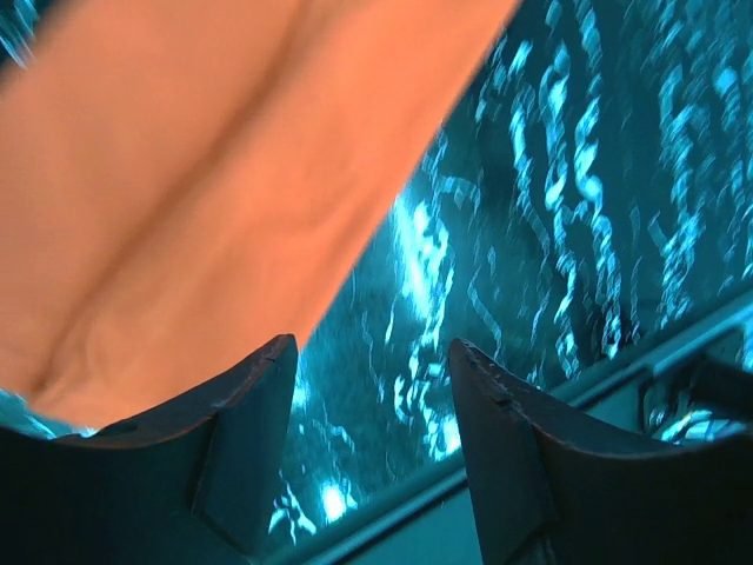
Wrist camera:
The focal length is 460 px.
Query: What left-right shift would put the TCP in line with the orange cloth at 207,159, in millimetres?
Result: 93 to the left
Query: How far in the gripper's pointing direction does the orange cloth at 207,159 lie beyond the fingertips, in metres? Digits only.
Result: 0.135
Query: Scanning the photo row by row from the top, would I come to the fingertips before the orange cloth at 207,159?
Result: no
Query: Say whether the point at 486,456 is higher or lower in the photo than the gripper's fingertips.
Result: lower
